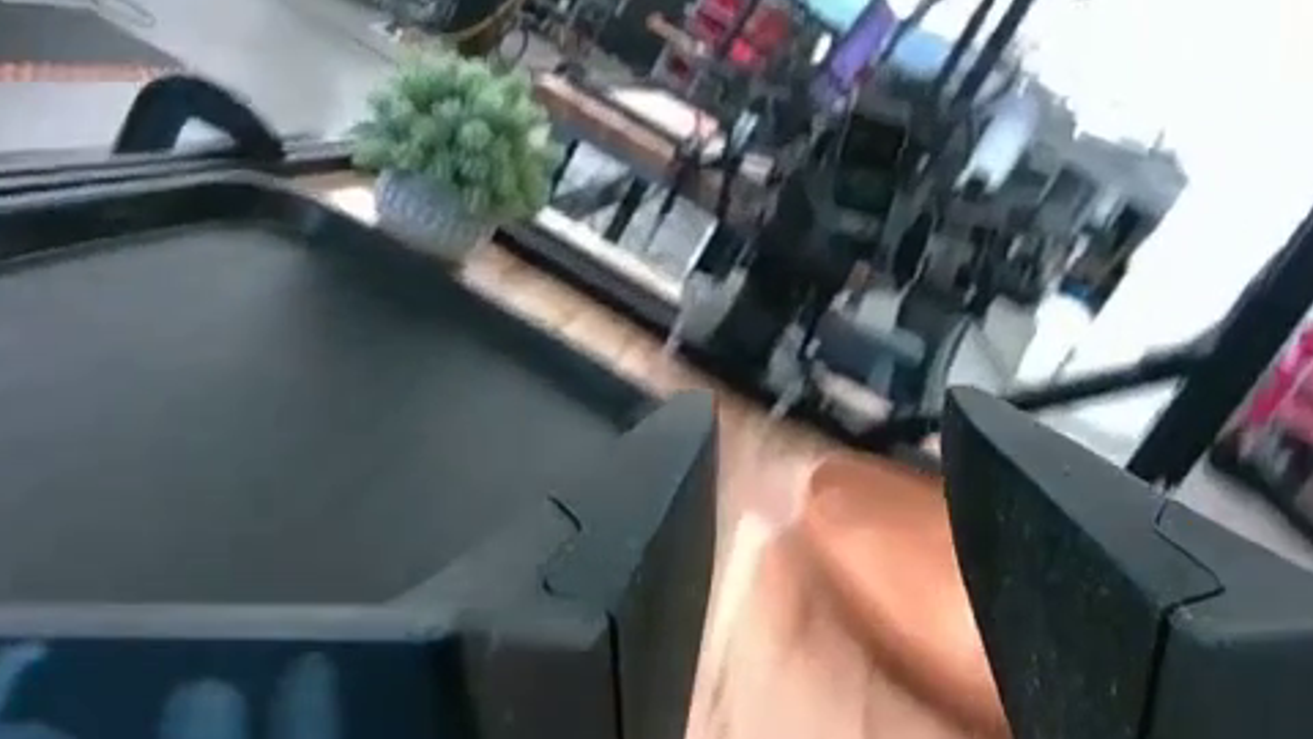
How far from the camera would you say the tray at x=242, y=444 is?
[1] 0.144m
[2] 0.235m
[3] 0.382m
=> 3
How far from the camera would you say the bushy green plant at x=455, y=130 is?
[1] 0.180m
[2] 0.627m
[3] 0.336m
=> 2
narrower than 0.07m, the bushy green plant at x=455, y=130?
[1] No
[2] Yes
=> 1
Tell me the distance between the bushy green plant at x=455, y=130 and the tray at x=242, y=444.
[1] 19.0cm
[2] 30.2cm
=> 2
